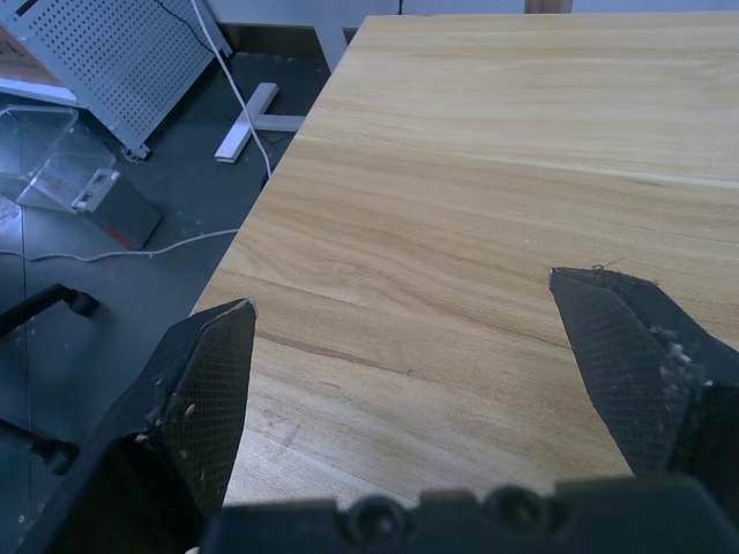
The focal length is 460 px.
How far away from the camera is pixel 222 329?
3.35 inches

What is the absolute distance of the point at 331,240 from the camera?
0.738 ft

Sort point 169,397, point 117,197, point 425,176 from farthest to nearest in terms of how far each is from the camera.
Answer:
1. point 117,197
2. point 425,176
3. point 169,397

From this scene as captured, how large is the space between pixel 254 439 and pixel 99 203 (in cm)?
103.6

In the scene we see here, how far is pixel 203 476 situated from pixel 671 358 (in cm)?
7.2

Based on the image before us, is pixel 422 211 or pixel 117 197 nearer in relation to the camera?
pixel 422 211

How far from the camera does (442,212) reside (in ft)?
0.71

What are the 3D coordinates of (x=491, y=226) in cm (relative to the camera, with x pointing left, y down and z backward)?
(-5.5, -2.2, -20.6)

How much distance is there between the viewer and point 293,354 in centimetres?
19.2

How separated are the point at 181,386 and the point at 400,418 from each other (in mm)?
114

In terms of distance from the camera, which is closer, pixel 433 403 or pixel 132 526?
pixel 132 526

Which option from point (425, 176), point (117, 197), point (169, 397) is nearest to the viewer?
point (169, 397)

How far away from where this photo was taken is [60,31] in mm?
1022

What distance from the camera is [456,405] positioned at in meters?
0.17

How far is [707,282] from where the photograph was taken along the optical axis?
167mm

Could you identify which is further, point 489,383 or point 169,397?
point 489,383

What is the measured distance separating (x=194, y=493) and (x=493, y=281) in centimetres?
14.7

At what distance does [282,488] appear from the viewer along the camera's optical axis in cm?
16.3

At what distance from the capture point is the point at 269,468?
168mm

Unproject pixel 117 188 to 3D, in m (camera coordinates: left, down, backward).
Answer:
(0.582, -0.199, -1.039)

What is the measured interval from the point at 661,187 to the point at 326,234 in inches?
6.00

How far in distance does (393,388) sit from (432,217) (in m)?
0.09

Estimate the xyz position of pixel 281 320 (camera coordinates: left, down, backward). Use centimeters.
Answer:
(4.0, 2.0, -20.4)
